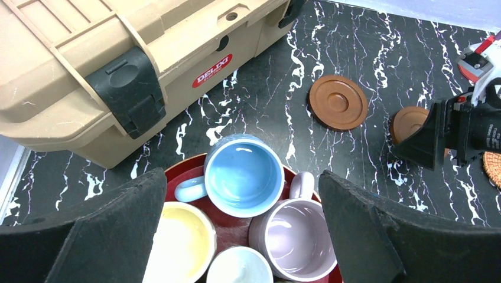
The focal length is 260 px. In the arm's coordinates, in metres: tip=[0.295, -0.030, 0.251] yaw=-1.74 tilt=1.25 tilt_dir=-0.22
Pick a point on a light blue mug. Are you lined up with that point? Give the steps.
Light blue mug: at (240, 182)
Spot straight below the gripper: (223, 207)
Offset right in the image: about 0.025 m
Offset up in the image: about 0.042 m
Image right, in the arm's axes = (cos(yaw), sin(yaw)) = (cos(-1.74), sin(-1.74)) = (-0.168, -0.986)
Image up, in the arm's axes = (-sin(yaw), cos(yaw)) = (0.986, -0.168)
Move = offset right * image right + offset up * image up = 0.025 * (-0.168, -0.986) + 0.042 * (0.986, -0.168) = (0.037, -0.032) m
Target = tip + move = (0.295, -0.030) + (0.037, -0.032) = (0.332, -0.062) m
Distance to move = sqrt(0.037^2 + (-0.032)^2) = 0.049 m
Lined up (within 0.02 m)? 0.049 >= 0.02, so no
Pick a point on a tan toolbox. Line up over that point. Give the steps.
Tan toolbox: at (111, 62)
Spot straight below the gripper: (223, 207)
Offset right in the image: about -0.101 m
Offset up in the image: about 0.095 m
Image right, in the arm's axes = (cos(yaw), sin(yaw)) = (cos(-1.74), sin(-1.74)) = (-0.168, -0.986)
Image up, in the arm's axes = (-sin(yaw), cos(yaw)) = (0.986, -0.168)
Move = offset right * image right + offset up * image up = -0.101 * (-0.168, -0.986) + 0.095 * (0.986, -0.168) = (0.111, 0.084) m
Target = tip + move = (0.295, -0.030) + (0.111, 0.084) = (0.406, 0.054) m
Distance to move = sqrt(0.111^2 + 0.084^2) = 0.139 m
Lined up to begin with (within 0.02 m)? 0.139 >= 0.02, so no
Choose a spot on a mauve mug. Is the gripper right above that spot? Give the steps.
Mauve mug: at (289, 236)
Spot straight below the gripper: (223, 207)
Offset right in the image: about 0.096 m
Offset up in the image: about -0.028 m
Image right, in the arm's axes = (cos(yaw), sin(yaw)) = (cos(-1.74), sin(-1.74)) = (-0.168, -0.986)
Image up, in the arm's axes = (-sin(yaw), cos(yaw)) = (0.986, -0.168)
Move = offset right * image right + offset up * image up = 0.096 * (-0.168, -0.986) + (-0.028) * (0.986, -0.168) = (-0.044, -0.090) m
Target = tip + move = (0.295, -0.030) + (-0.044, -0.090) = (0.251, -0.120) m
Distance to move = sqrt((-0.044)^2 + (-0.090)^2) = 0.100 m
Lined up (within 0.02 m)? 0.100 >= 0.02, so no
